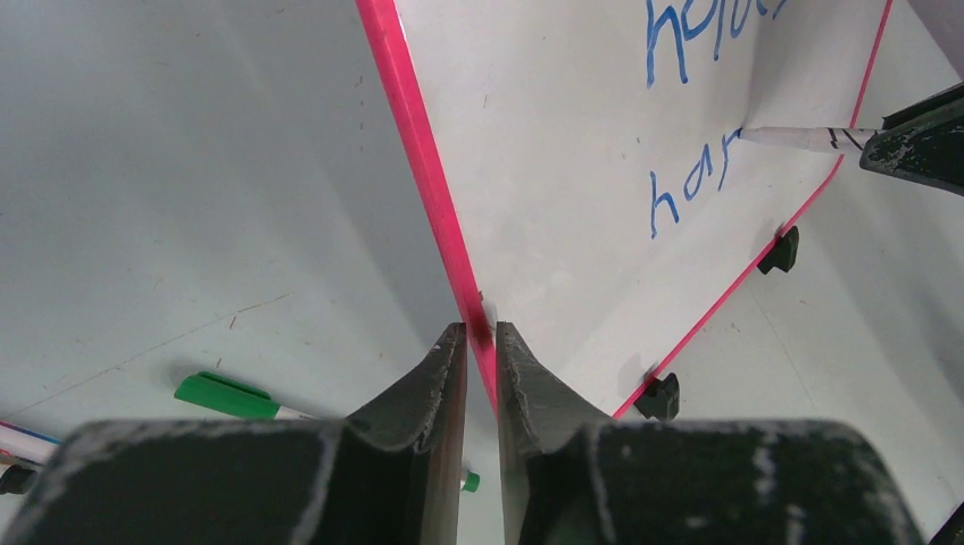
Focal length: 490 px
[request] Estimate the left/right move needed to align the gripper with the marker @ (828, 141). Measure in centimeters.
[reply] My estimate is 14.0 cm to the right.
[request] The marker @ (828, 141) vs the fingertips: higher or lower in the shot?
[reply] In the shot, the marker @ (828, 141) appears higher than the fingertips.
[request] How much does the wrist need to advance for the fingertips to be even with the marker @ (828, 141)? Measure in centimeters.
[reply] Around 8.5 cm to go.
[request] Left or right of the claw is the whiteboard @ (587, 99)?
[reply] That's right.
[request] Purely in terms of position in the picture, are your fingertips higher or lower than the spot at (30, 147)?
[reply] In the picture, the fingertips appear lower than the spot at (30, 147).
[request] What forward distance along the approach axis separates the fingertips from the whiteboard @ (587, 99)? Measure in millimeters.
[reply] Around 47 mm to go.
